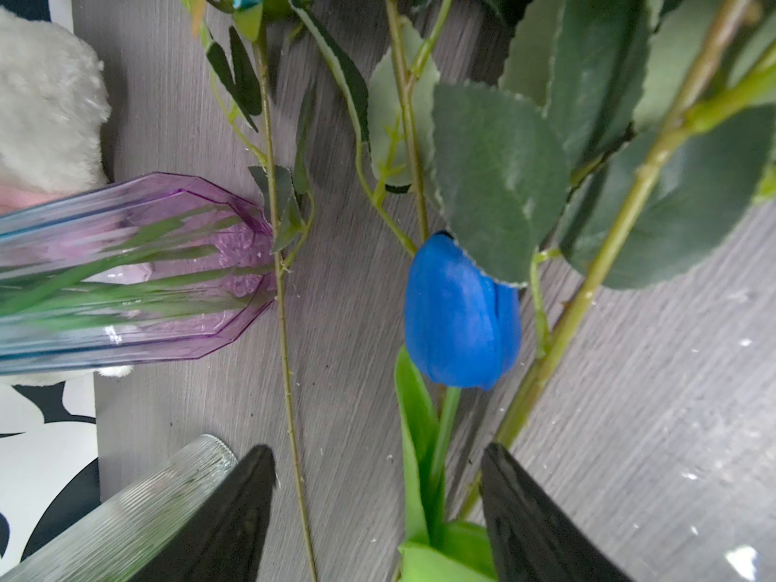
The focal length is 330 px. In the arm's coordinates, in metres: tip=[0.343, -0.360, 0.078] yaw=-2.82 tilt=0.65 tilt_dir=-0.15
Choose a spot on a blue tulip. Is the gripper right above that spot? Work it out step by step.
Blue tulip: pixel (460, 310)
Where the gripper would land: (424, 403)
Error right in the image ≈ 0.021 m
Error up in the image ≈ 0.045 m
Image right, in the arm's axes = (cos(yaw), sin(yaw)) = (cos(-2.82), sin(-2.82)) = (-0.949, -0.316)
Image up, in the arm's axes = (-sin(yaw), cos(yaw)) = (0.316, -0.949)
Move = error right × image right + error up × image up = 0.021 × (-0.949, -0.316) + 0.045 × (0.316, -0.949) = (-0.006, -0.049) m
Goal = tip + move = (0.343, -0.360) + (-0.006, -0.049) = (0.337, -0.409) m
Distance to move = √((-0.006)² + (-0.049)²) = 0.049 m
Lined up (within 0.02 m)? 0.049 ≥ 0.02, so no
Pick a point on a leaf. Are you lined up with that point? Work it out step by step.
Leaf: pixel (703, 192)
Where the gripper would land: (424, 403)
Error right in the image ≈ 0.066 m
Error up in the image ≈ 0.071 m
Image right, in the arm's axes = (cos(yaw), sin(yaw)) = (cos(-2.82), sin(-2.82)) = (-0.949, -0.316)
Image up, in the arm's axes = (-sin(yaw), cos(yaw)) = (0.316, -0.949)
Move = error right × image right + error up × image up = 0.066 × (-0.949, -0.316) + 0.071 × (0.316, -0.949) = (-0.040, -0.088) m
Goal = tip + move = (0.343, -0.360) + (-0.040, -0.088) = (0.303, -0.448) m
Distance to move = √((-0.040)² + (-0.088)²) = 0.097 m
Lined up (within 0.02 m)? 0.097 ≥ 0.02, so no
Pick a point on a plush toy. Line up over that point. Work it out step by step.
Plush toy: pixel (1, 93)
Where the gripper would land: (424, 403)
Error right in the image ≈ -0.255 m
Error up in the image ≈ 0.133 m
Image right, in the arm's axes = (cos(yaw), sin(yaw)) = (cos(-2.82), sin(-2.82)) = (-0.949, -0.316)
Image up, in the arm's axes = (-sin(yaw), cos(yaw)) = (0.316, -0.949)
Move = error right × image right + error up × image up = -0.255 × (-0.949, -0.316) + 0.133 × (0.316, -0.949) = (0.284, -0.046) m
Goal = tip + move = (0.343, -0.360) + (0.284, -0.046) = (0.627, -0.406) m
Distance to move = √(0.284² + (-0.046)²) = 0.288 m
Lined up already (within 0.02 m)? 0.288 ≥ 0.02, so no
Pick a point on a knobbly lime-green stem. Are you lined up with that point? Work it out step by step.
Knobbly lime-green stem: pixel (263, 77)
Where the gripper would land: (424, 403)
Error right in the image ≈ -0.100 m
Error up in the image ≈ 0.131 m
Image right, in the arm's axes = (cos(yaw), sin(yaw)) = (cos(-2.82), sin(-2.82)) = (-0.949, -0.316)
Image up, in the arm's axes = (-sin(yaw), cos(yaw)) = (0.316, -0.949)
Move = error right × image right + error up × image up = -0.100 × (-0.949, -0.316) + 0.131 × (0.316, -0.949) = (0.136, -0.093) m
Goal = tip + move = (0.343, -0.360) + (0.136, -0.093) = (0.479, -0.453) m
Distance to move = √(0.136² + (-0.093)²) = 0.165 m
Lined up (within 0.02 m)? 0.165 ≥ 0.02, so no
